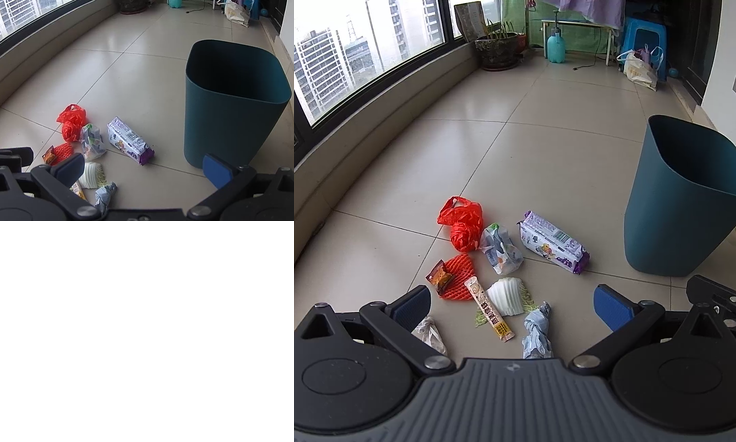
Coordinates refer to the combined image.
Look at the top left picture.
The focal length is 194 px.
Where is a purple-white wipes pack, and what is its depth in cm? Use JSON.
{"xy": [130, 141], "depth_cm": 56.0}
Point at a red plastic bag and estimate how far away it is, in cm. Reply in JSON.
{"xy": [71, 124], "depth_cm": 62.0}
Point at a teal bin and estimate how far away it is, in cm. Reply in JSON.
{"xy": [235, 107], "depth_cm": 31.9}
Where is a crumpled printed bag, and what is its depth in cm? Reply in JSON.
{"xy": [92, 142], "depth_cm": 57.3}
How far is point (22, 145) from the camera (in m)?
0.628
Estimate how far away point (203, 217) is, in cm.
5.3
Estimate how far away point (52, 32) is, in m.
1.067
